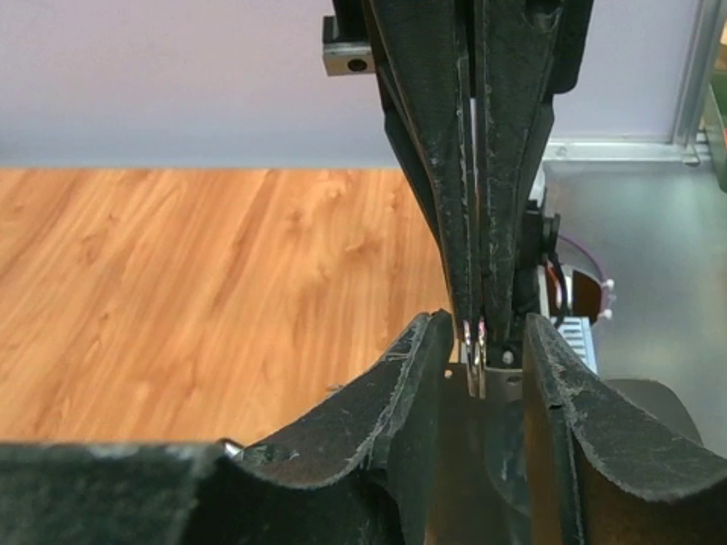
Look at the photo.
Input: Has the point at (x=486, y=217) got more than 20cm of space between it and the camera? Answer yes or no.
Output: no
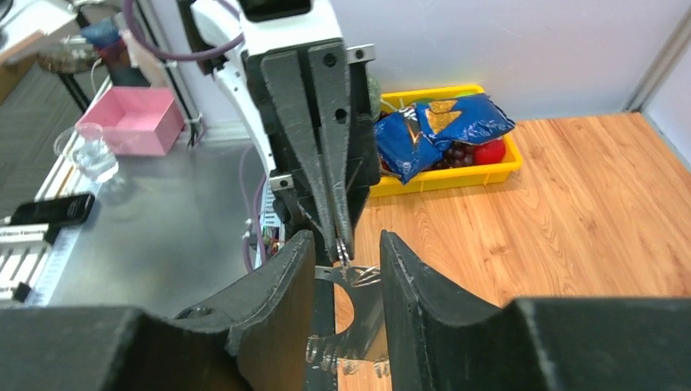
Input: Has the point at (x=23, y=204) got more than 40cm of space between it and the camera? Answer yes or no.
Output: yes
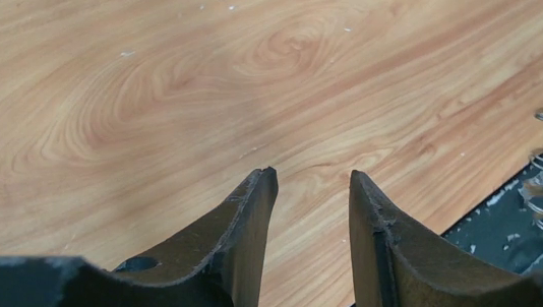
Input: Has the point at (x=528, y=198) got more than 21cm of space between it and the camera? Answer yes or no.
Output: yes
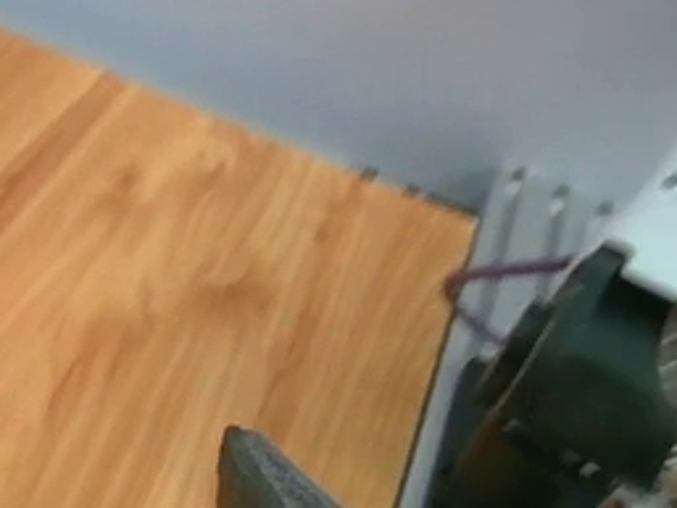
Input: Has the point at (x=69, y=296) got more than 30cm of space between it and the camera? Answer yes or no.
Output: yes
